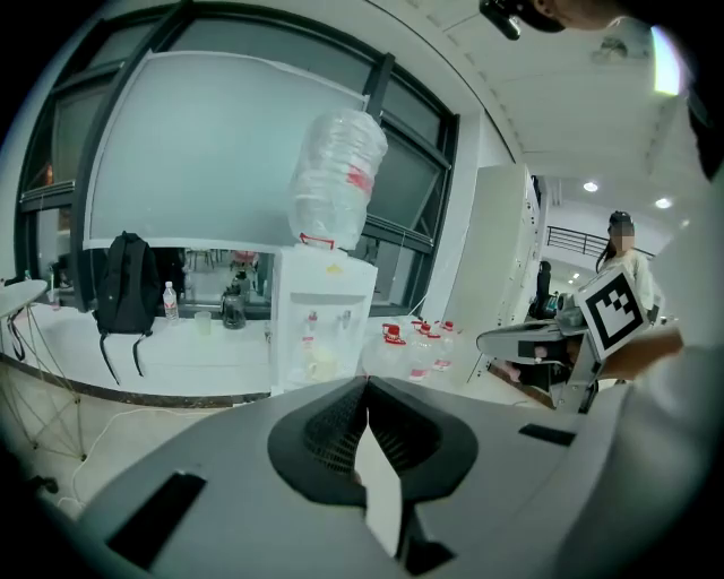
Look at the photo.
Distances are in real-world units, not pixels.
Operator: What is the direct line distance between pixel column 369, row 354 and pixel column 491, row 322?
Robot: approximately 0.919 meters
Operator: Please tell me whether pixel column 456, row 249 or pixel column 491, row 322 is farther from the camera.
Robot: pixel column 456, row 249
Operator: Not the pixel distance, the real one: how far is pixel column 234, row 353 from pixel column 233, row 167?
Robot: approximately 0.962 meters
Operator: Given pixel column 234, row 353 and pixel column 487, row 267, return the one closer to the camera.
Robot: pixel column 234, row 353
